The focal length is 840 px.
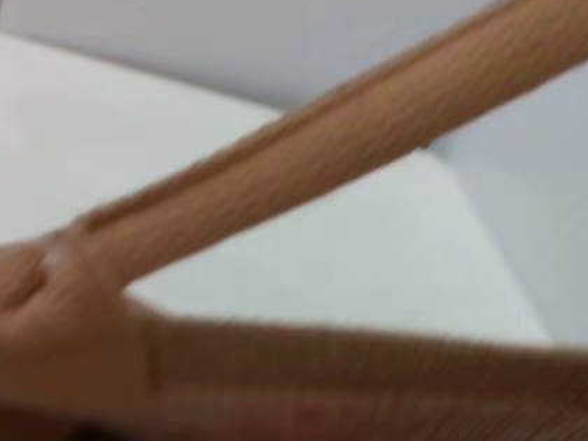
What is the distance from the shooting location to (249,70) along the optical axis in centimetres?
80.1

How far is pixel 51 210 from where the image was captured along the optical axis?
0.504m

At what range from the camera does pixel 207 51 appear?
31.00 inches

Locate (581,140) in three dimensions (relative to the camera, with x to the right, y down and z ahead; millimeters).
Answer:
(216, -60, 663)

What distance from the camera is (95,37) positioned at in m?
0.763

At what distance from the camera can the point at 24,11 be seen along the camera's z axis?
29.29 inches

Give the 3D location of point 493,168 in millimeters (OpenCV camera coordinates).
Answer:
(173, -45, 755)

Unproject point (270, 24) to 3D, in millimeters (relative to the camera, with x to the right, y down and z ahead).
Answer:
(-21, -177, 781)

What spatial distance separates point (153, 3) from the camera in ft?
2.486

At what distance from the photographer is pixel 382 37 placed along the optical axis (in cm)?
79.7

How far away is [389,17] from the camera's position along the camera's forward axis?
2.587 ft

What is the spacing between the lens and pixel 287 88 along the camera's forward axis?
0.815 metres
